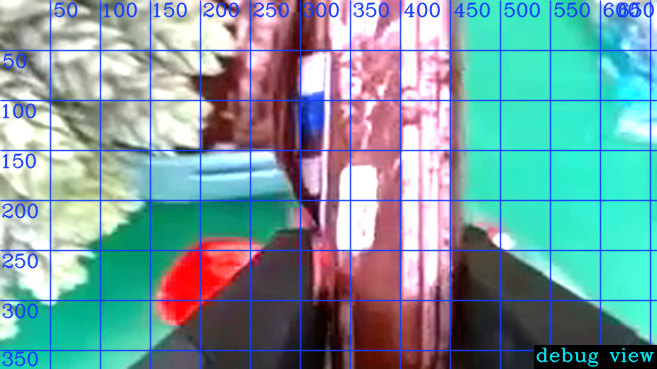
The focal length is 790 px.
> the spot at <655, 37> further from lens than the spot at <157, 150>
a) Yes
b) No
a
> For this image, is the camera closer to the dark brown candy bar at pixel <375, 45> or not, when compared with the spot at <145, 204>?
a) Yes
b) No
a
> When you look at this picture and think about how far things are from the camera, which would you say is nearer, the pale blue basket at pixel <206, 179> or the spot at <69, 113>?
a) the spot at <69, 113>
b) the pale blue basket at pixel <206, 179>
a
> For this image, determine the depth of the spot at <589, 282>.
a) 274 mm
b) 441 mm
a
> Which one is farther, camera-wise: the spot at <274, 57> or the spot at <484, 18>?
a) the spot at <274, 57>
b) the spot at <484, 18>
b
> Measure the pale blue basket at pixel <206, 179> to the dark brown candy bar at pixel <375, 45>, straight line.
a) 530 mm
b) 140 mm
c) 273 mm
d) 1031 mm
b
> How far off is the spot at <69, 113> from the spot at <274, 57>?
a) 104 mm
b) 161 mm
a
